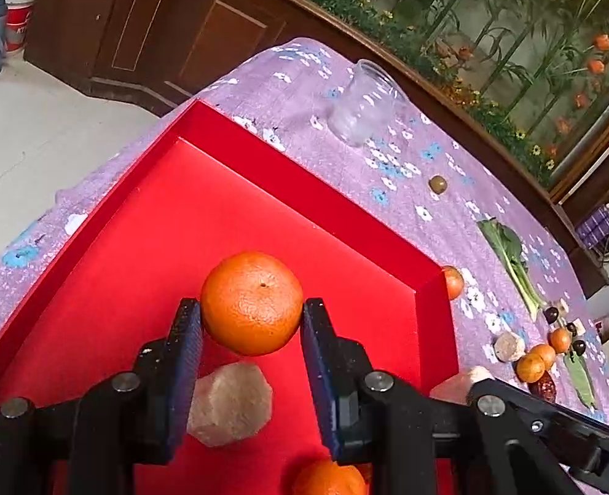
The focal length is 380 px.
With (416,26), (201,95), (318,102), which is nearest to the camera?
(201,95)

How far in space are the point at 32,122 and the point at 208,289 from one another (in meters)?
1.426

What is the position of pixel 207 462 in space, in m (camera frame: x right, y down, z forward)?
(-0.037, 0.092, 0.138)

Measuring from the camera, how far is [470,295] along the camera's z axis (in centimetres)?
38.0

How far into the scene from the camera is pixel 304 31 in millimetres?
1201

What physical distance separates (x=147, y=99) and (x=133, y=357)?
5.185 feet

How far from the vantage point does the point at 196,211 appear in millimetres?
214

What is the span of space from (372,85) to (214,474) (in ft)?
1.250

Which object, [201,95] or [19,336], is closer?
[19,336]

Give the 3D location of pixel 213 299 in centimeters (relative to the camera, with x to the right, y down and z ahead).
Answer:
(-2.7, 1.6, 11.0)

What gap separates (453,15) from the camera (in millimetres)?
1153

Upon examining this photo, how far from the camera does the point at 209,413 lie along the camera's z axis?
0.426ft

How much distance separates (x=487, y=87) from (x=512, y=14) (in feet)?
1.090

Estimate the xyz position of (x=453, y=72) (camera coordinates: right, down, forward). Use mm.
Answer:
(609, -665, 1295)

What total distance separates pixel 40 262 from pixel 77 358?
0.053 metres

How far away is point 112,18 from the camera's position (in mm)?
1094

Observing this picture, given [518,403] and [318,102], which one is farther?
[318,102]

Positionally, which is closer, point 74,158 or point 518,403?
point 518,403

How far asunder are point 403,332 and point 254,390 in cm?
16.0

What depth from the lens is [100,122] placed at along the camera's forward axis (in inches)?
49.83

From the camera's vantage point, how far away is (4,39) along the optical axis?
997mm

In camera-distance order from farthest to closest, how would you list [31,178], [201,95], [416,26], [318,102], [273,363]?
[416,26] > [31,178] > [318,102] > [201,95] > [273,363]

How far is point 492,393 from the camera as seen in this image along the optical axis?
0.498 feet
